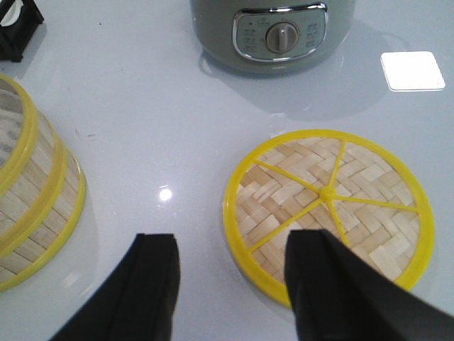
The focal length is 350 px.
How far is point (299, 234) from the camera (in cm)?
10.8
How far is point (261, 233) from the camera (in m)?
0.362
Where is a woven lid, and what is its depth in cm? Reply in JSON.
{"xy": [331, 180], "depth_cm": 37.9}
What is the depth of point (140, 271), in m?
0.086
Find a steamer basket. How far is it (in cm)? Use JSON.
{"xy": [41, 175], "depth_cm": 34.7}
